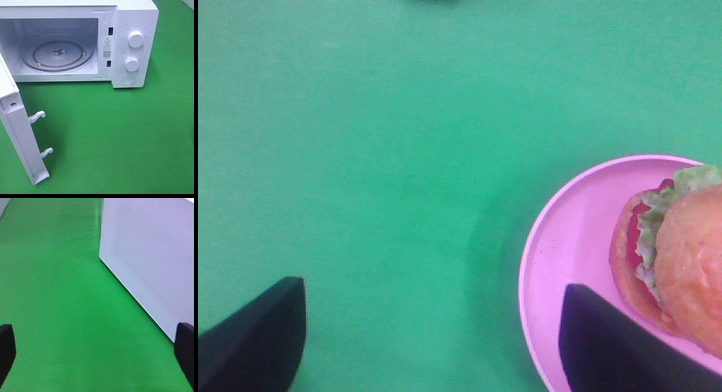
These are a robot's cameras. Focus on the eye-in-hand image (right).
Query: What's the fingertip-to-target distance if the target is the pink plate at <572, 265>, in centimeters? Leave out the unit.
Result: 21.4
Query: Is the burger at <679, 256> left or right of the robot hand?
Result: right
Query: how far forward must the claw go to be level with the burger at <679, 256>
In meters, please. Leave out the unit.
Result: 0.110
